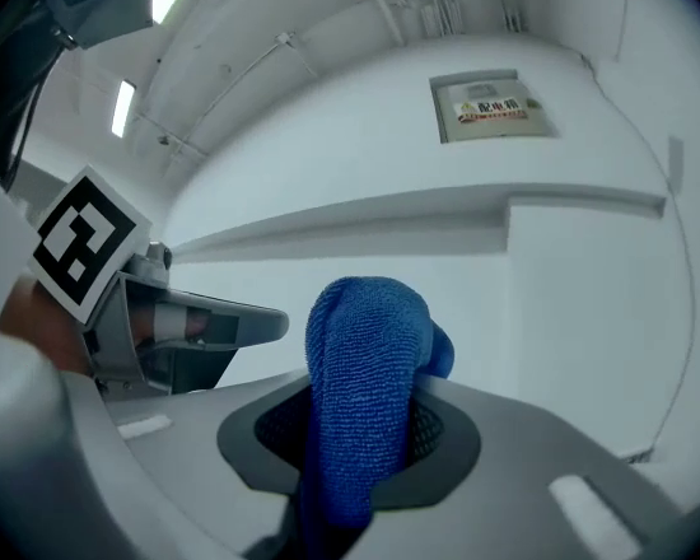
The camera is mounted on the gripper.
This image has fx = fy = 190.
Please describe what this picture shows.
A wide-angle view shows a blue textured cloth held in a grey gripper, with a black-and-white square marker at the left and a white wall and ceiling beyond.
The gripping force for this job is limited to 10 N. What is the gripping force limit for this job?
10 N
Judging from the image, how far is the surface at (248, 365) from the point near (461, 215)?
125.2cm
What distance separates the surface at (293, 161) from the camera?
94.3cm
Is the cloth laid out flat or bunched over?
The cloth is bunched and folded over.
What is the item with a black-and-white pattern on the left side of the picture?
A square fiducial marker
